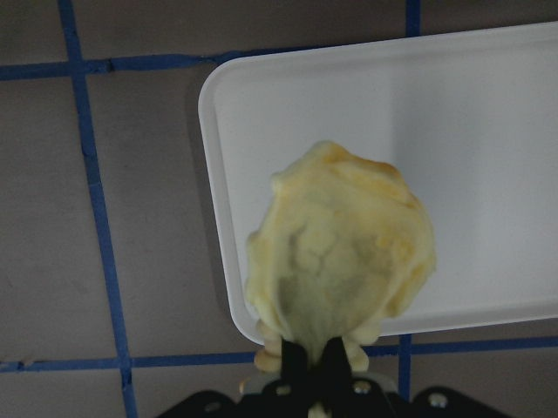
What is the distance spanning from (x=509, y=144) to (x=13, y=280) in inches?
15.82

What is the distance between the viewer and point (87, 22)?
27.9cm

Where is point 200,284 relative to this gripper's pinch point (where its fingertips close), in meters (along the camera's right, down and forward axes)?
(-0.079, 0.003, 0.166)

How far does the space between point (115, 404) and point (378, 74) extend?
35.1 centimetres

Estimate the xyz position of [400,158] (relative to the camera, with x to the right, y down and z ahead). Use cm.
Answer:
(8.6, -3.5, 30.0)

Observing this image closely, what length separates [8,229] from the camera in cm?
31.5

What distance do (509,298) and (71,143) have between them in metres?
0.364

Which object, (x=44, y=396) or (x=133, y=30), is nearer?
(x=133, y=30)

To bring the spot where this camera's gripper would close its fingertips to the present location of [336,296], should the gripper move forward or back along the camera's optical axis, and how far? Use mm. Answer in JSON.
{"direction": "back", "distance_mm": 25}

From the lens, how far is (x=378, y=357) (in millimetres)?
343

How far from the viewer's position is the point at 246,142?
297mm

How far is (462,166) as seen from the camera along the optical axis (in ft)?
0.989

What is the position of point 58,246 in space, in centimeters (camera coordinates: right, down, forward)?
(-17.8, 3.2, 31.8)

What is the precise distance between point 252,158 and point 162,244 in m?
0.099

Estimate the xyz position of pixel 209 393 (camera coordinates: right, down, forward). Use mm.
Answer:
(-20, 50, 108)

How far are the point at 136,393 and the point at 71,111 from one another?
0.791 feet

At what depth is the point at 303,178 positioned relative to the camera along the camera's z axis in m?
0.151

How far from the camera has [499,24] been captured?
27.9cm

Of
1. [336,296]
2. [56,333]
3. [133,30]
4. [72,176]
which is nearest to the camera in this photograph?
[336,296]

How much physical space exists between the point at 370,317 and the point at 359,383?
0.090 ft

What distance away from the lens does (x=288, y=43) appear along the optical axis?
0.282 metres

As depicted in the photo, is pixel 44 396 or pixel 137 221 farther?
pixel 44 396

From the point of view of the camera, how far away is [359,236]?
0.142 meters

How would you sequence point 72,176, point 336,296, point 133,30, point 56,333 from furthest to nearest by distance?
point 56,333 > point 72,176 > point 133,30 > point 336,296

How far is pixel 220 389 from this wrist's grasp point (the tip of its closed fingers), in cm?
22.5

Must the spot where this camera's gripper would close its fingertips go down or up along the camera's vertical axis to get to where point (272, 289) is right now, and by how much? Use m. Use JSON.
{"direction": "up", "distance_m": 0.032}

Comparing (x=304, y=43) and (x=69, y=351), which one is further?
(x=69, y=351)
